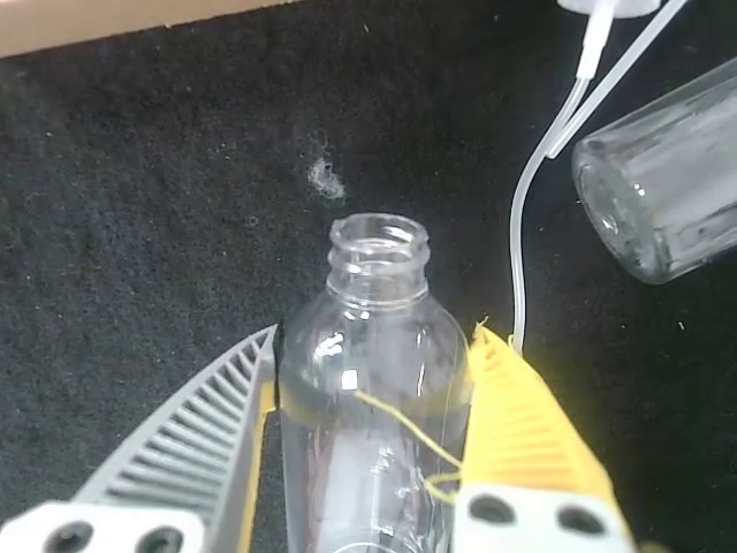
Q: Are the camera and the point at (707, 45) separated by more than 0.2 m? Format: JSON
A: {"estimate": false}
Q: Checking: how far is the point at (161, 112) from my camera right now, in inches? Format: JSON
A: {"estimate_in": 7.3}
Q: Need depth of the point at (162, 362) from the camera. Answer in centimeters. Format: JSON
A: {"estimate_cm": 20.6}
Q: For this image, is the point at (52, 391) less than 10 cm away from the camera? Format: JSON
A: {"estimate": false}
